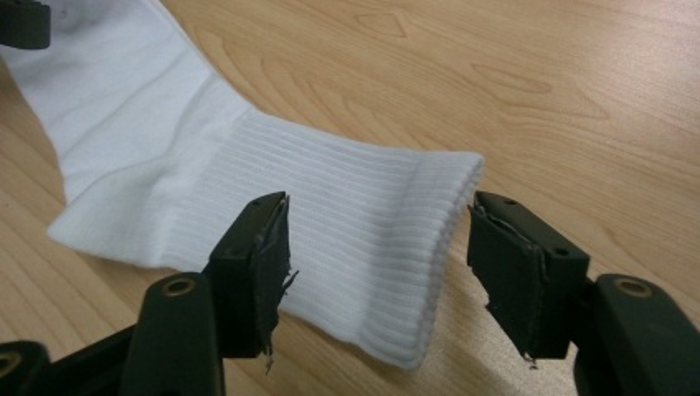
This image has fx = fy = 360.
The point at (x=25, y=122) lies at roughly 18.5 centimeters from the camera.
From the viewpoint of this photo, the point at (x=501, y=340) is 11.7 centimeters away.
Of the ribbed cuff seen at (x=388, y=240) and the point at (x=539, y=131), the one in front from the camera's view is the ribbed cuff seen at (x=388, y=240).
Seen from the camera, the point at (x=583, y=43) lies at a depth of 16.8 centimeters.
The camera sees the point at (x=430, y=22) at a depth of 18.6 centimeters.
